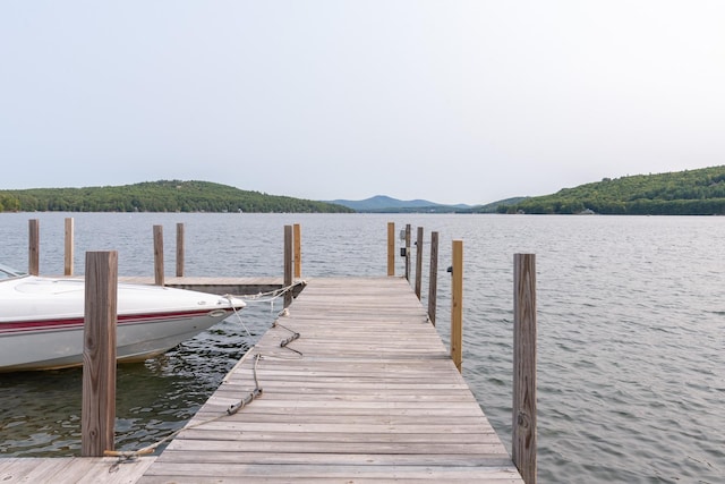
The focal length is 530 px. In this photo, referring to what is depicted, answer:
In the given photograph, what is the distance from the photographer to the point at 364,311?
29.8 ft

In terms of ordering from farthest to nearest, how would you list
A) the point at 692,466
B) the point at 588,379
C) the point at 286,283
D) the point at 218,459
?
the point at 286,283
the point at 588,379
the point at 692,466
the point at 218,459

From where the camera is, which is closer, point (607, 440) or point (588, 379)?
point (607, 440)

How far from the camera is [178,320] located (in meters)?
8.23

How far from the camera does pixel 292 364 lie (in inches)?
227

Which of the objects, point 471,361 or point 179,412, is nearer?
point 179,412

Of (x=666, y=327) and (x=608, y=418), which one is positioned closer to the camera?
(x=608, y=418)

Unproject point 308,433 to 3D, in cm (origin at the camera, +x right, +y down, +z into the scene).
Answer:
(-40, 143, 394)

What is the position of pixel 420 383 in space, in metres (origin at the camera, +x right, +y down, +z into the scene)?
(0.58, 1.40, 5.19)

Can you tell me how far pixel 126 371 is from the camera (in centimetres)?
895

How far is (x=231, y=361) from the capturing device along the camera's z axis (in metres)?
9.92

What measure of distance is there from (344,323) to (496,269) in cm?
1884

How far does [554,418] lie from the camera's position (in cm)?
733

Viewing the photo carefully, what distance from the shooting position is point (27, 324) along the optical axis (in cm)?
731

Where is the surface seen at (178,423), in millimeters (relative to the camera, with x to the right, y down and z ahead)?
(-2440, 2403, 6969)

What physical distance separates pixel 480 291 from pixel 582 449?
479 inches

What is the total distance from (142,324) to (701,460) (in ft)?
25.2

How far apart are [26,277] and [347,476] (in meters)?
7.53

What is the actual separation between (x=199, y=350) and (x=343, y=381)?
6.20 m

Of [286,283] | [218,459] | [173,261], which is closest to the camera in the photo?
[218,459]

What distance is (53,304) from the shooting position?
24.2 ft

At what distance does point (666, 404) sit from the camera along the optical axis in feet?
26.0

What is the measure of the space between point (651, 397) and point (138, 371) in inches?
331
